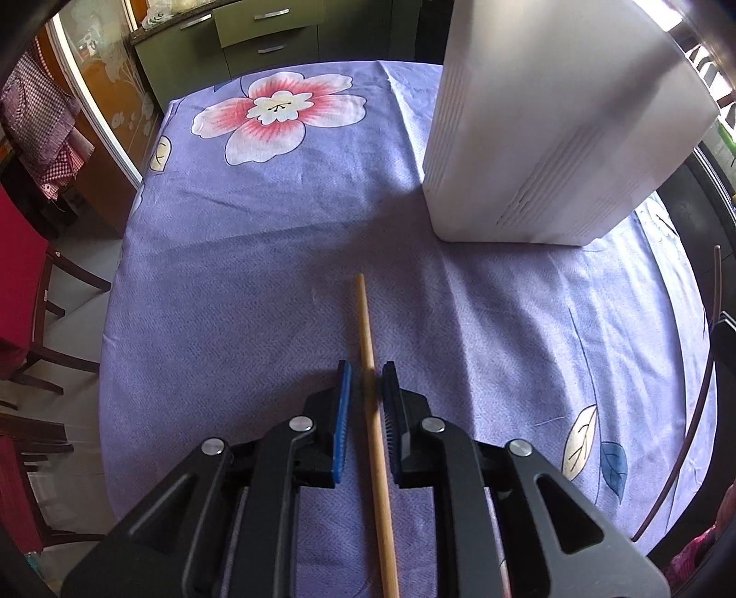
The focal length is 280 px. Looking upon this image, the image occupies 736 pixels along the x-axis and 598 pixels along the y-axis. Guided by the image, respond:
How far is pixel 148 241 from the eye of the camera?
0.15 meters

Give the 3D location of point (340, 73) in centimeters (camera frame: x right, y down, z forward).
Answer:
(-2.7, -25.1, 23.6)

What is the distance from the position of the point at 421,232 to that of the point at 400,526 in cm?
15.8

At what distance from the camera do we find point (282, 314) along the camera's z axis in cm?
13.9

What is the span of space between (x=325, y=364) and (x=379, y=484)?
6.2cm

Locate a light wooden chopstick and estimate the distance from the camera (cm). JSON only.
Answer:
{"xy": [374, 414], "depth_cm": 12.0}

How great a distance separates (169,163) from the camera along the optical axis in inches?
7.10

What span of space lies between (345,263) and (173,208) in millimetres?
139

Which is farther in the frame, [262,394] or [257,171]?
[257,171]

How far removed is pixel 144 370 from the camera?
0.12m

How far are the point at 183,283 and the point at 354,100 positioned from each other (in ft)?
0.70

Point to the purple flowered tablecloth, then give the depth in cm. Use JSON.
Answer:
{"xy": [258, 294], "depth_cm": 14.2}

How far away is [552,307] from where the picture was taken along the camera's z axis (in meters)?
0.14

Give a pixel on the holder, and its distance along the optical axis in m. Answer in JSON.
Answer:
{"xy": [552, 137], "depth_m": 0.077}

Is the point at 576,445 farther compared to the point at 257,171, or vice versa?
the point at 257,171

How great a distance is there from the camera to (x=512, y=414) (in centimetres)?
12.4

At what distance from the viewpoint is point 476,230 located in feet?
0.47

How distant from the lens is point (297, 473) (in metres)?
0.07

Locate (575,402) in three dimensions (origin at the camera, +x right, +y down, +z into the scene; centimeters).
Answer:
(12.3, 5.9, 12.4)

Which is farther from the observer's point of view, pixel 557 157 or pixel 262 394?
pixel 262 394
